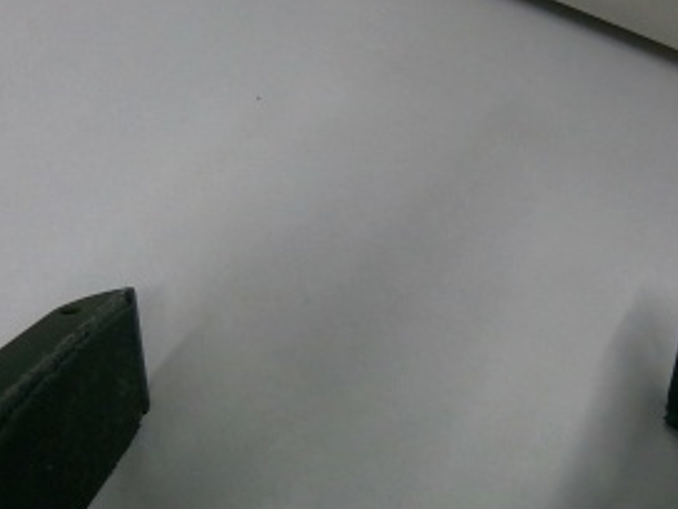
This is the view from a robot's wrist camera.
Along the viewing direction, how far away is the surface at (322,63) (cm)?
14.1
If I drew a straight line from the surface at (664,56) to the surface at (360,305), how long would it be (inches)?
4.1
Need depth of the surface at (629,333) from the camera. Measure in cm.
10.6
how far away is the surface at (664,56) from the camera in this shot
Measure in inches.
5.4
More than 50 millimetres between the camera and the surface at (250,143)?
Yes
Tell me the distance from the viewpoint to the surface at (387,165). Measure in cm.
12.6
